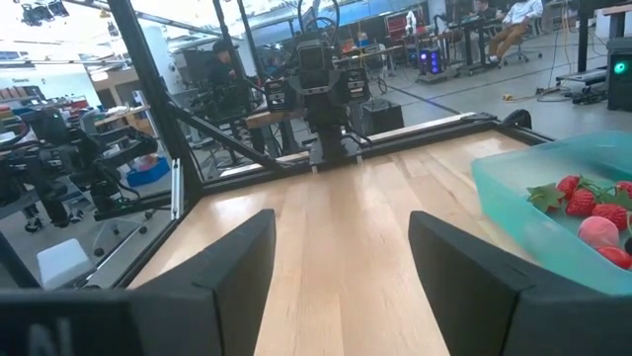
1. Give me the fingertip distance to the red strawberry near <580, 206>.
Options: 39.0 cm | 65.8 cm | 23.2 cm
39.0 cm
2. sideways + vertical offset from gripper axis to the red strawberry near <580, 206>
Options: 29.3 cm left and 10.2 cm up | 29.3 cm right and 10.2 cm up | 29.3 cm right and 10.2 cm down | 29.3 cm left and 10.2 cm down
29.3 cm right and 10.2 cm down
